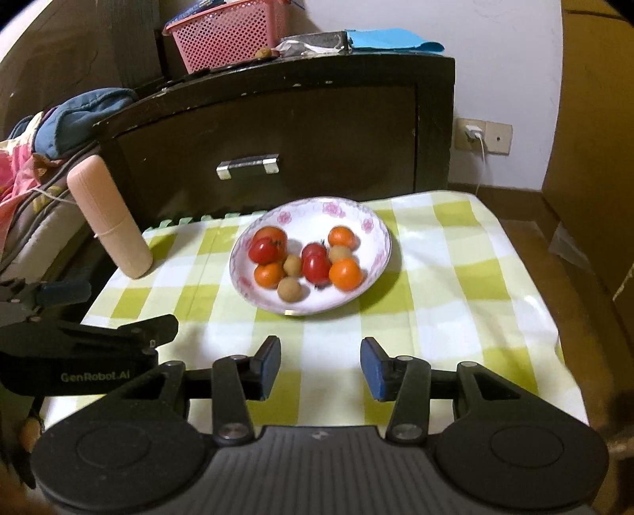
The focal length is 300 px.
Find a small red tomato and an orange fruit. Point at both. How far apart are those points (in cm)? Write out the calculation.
Small red tomato: at (316, 267), depth: about 30.3 cm
Orange fruit: at (346, 276), depth: about 28.7 cm
Offset across the image: about 3.2 cm
Depth offset = 30.3 - 28.7 = 1.6 cm
Straight-line distance = sqrt(offset across the image^2 + depth offset^2) = sqrt(3.2^2 + 1.6^2) = 3.6 cm
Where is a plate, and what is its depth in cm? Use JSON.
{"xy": [307, 220], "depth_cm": 38.6}
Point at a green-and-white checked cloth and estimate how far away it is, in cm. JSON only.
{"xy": [454, 296], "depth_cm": 28.1}
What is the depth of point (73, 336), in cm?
10.4
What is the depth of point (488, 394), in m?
0.073
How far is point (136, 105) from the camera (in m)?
0.317
